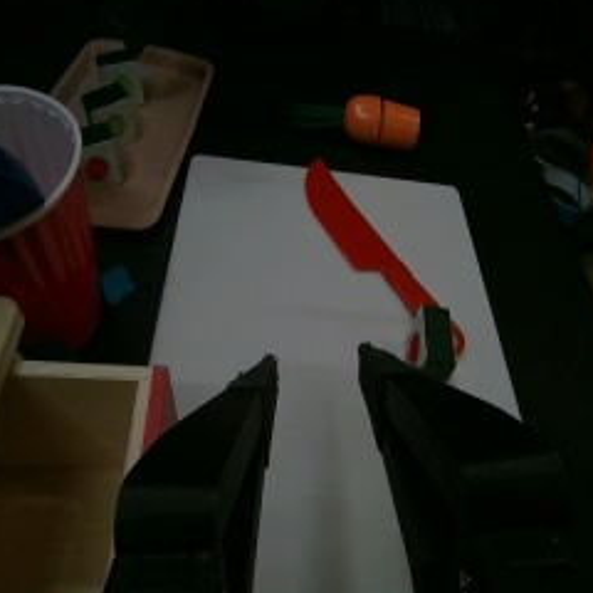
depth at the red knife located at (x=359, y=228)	33 cm
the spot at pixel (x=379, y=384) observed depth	12 cm
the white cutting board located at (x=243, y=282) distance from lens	29 cm
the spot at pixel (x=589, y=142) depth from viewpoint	70 cm
